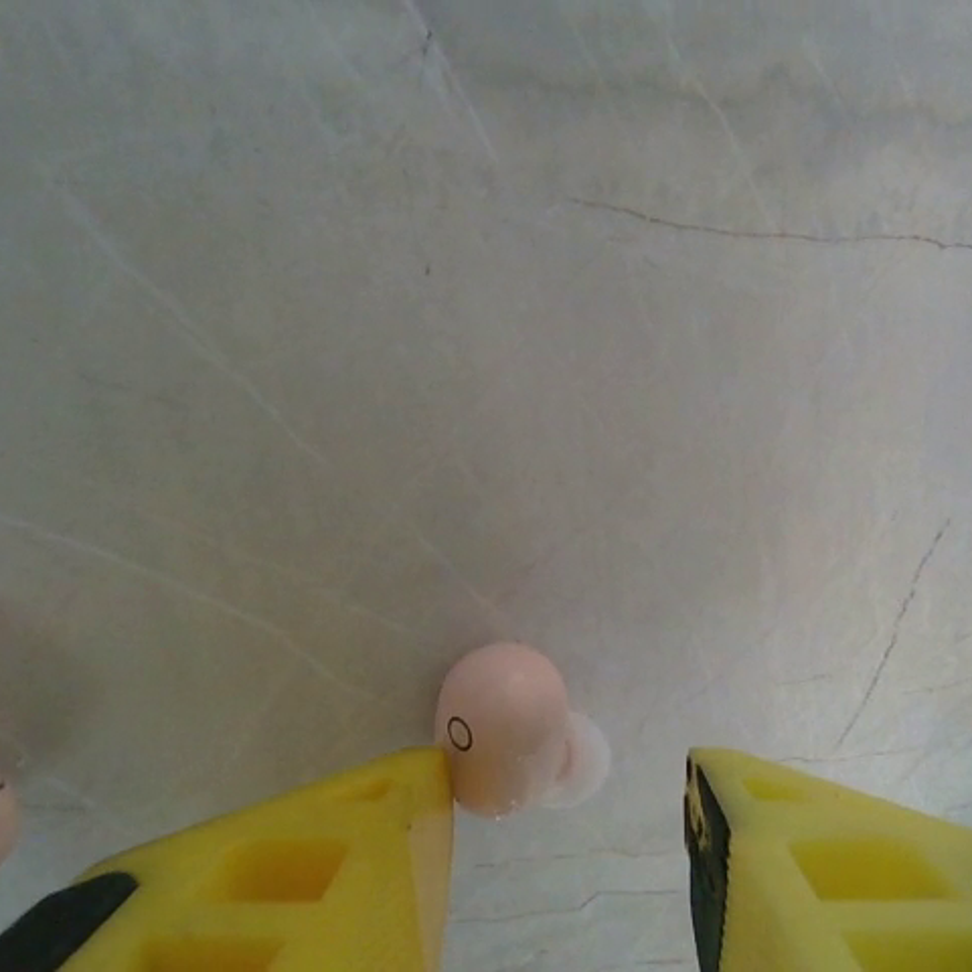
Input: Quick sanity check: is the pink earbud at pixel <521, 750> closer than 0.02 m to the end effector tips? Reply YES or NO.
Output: YES
